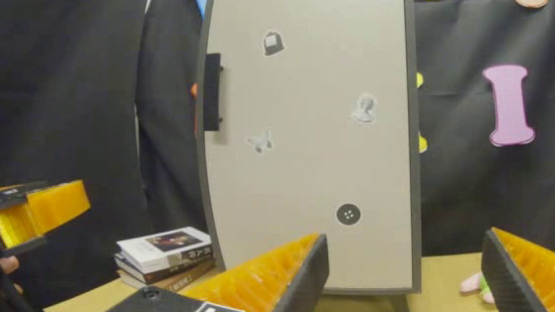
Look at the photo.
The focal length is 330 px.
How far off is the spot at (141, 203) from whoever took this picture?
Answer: 114.3 centimeters
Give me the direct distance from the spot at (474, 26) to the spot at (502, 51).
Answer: 14.3 centimeters
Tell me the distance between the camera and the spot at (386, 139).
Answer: 44.3 centimeters
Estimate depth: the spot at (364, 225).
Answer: 46.8 centimeters
